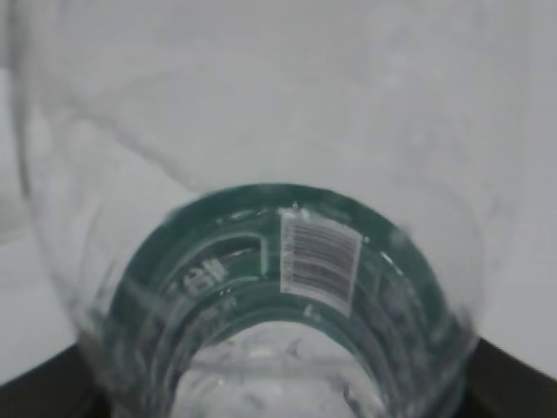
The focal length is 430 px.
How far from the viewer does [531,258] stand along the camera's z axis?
1.144ft

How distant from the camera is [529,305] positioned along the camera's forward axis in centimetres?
35.9

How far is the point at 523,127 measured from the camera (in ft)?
1.095

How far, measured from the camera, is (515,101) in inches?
13.40

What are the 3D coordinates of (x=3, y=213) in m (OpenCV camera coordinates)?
(-0.223, 0.017, 0.346)

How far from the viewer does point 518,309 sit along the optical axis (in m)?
0.366

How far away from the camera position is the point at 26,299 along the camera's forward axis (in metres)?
0.351

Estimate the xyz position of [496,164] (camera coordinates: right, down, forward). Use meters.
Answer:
(0.177, -0.024, 0.353)

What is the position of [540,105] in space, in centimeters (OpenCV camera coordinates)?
(19.2, -6.5, 31.8)

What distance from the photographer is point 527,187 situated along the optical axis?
0.336 metres

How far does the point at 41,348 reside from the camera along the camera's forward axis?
1.039ft

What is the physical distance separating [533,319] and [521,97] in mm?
183

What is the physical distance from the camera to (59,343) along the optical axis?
0.323 meters
